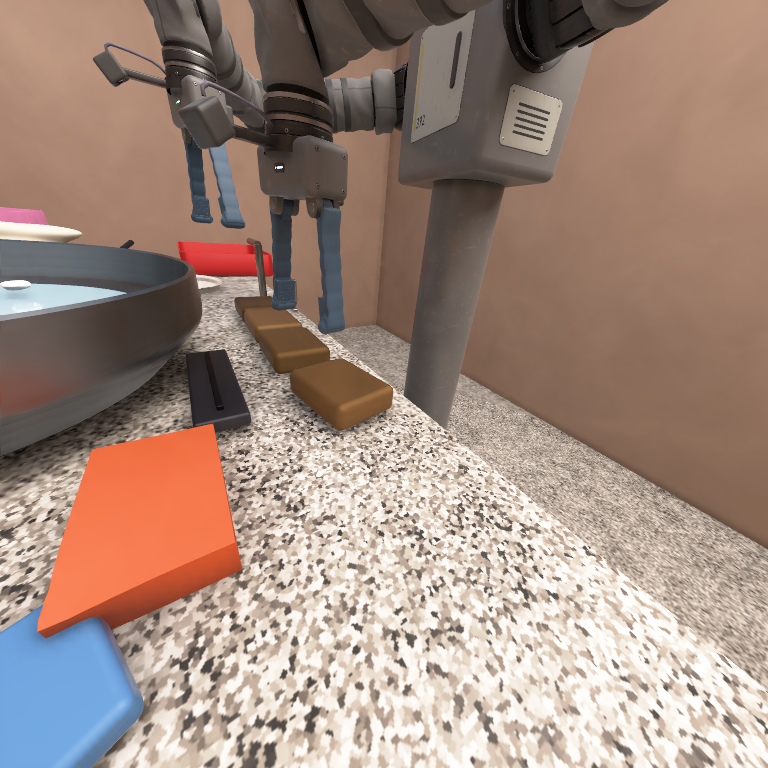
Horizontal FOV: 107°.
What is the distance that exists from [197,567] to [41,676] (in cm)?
7.1

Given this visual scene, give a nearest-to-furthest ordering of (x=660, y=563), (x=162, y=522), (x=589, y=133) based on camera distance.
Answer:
(x=162, y=522), (x=660, y=563), (x=589, y=133)

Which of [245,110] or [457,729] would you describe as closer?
[457,729]

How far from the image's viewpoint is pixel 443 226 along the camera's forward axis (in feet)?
1.954

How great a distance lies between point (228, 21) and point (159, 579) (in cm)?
274.8

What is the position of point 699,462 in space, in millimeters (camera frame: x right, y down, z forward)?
(1315, 327, 1186)

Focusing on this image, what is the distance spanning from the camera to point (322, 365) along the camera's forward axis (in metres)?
0.440

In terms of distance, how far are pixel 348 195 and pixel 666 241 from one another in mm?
2153

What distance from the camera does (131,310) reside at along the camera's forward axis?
0.959ft

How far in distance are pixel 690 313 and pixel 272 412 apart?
158.3cm

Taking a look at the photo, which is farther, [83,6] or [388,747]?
[83,6]

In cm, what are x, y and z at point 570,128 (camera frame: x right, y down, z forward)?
(87.4, -119.7, 133.3)

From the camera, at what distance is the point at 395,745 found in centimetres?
14.7

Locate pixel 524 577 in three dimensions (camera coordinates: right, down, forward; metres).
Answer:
(0.112, 0.154, 0.227)

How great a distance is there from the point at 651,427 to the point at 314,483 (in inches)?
64.50

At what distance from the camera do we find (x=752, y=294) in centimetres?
99.2

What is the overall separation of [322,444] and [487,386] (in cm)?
186.7

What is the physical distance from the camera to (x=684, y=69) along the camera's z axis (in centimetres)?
102.1

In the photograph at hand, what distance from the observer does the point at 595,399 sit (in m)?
1.465

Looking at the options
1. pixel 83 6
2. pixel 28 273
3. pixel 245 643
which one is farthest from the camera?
pixel 83 6

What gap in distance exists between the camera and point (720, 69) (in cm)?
95.8

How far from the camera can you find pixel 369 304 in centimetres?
296.9

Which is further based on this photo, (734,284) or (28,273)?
(734,284)
